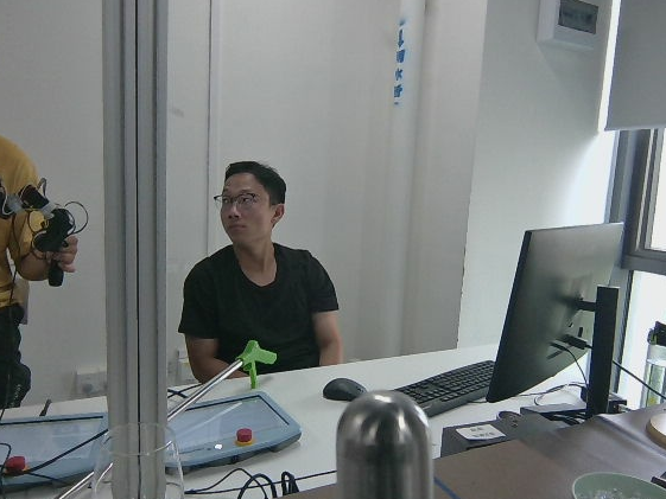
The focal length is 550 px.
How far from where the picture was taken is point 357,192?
2865 mm

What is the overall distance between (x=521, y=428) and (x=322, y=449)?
1.262 ft

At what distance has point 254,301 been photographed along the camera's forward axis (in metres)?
1.702

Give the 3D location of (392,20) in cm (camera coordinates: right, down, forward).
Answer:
(28.9, -111.4, 270.8)

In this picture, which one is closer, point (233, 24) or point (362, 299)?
point (233, 24)

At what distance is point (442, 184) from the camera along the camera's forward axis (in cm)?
247.1

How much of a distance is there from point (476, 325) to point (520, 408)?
128.4 cm

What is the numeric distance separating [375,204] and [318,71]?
0.700 meters

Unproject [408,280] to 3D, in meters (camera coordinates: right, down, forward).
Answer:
(0.371, 0.151, 2.681)

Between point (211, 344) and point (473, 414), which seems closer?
point (473, 414)

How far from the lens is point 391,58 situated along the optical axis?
8.741 feet

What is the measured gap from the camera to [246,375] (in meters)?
1.482

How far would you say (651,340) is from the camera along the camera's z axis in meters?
1.213

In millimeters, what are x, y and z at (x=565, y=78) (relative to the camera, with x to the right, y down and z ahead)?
(1050, -772, 2484)

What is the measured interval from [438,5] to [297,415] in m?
1.971

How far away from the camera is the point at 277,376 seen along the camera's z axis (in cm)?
144.1

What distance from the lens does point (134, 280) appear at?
590mm

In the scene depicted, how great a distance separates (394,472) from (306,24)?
272.4cm

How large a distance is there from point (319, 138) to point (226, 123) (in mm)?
465

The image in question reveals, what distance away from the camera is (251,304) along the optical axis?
5.570 feet

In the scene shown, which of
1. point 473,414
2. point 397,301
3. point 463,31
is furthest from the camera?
point 397,301

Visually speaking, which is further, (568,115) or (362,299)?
(362,299)

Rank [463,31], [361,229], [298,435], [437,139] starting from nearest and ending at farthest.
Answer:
1. [298,435]
2. [463,31]
3. [437,139]
4. [361,229]
